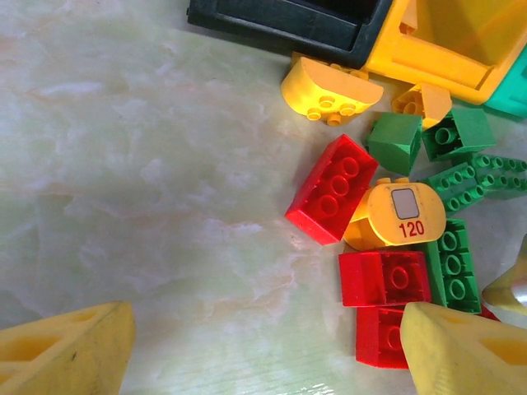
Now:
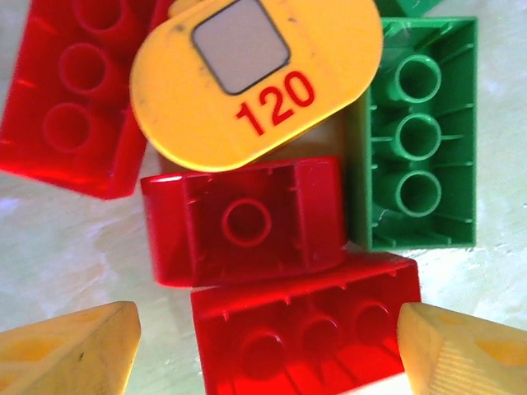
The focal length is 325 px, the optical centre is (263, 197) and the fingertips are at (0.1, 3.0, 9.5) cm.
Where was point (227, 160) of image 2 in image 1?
[393, 241]
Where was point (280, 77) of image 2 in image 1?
[414, 220]
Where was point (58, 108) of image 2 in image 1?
[326, 196]
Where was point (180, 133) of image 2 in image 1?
[380, 223]
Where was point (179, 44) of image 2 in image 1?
[387, 193]
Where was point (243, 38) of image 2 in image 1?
[406, 201]
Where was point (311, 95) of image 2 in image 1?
[423, 231]
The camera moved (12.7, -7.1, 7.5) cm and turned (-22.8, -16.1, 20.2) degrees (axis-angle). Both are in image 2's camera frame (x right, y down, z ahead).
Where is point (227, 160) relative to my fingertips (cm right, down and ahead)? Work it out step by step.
In image 1: (393, 241)
Lens distortion: small
With the camera's turn undone = (393, 241) rotated by (22.8, 16.1, -20.2) degrees = (512, 27)
Shift in x = 512 − 227 = 285 px
Pixels from centre = 512 − 263 = 249 px
Depth = (focal length × move right − pixels from centre × move ahead) / shift = (325 × 12.7 − 249 × 7.5) / 285 = (4127.5 − 1867.5) / 285 = 2260 / 285 = 7.9 cm
Right of the camera = (x − centre x) × depth / focal length = (227 − 263) × 7.9 / 325 = -0.9 cm
Down from the camera = (y − centre y) × depth / focal length = (160 − 197) × 7.9 / 325 = -0.9 cm
From the fingertips = (right, down, depth) − fingertips = (-0.9, -0.9, 7.9) − (0.1, 3.0, 9.5) = (-1.0, -3.9, -1.6) cm
Would the fingertips close on that exact spot? no
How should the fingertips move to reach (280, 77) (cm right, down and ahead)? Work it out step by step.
In image 1: (414, 220)
Lens distortion: small
With the camera's turn undone = (414, 220) rotated by (22.8, 16.1, -20.2) degrees = (540, -14)
Shift in x = 540 − 280 = 260 px
Pixels from centre = 540 − 263 = 277 px
Depth = (focal length × move right − pixels from centre × move ahead) / shift = (325 × 12.7 − 277 × 7.5) / 260 = (4127.5 − 2077.5) / 260 = 2050 / 260 = 7.9 cm
Right of the camera = (x − centre x) × depth / focal length = (280 − 263) × 7.9 / 325 = 0.4 cm
Down from the camera = (y − centre y) × depth / focal length = (77 − 197) × 7.9 / 325 = -2.9 cm
From the fingertips = (right, down, depth) − fingertips = (0.4, -2.9, 7.9) − (0.1, 3.0, 9.5) = (0.3, -5.9, -1.6) cm
Would the fingertips close on that exact spot? no
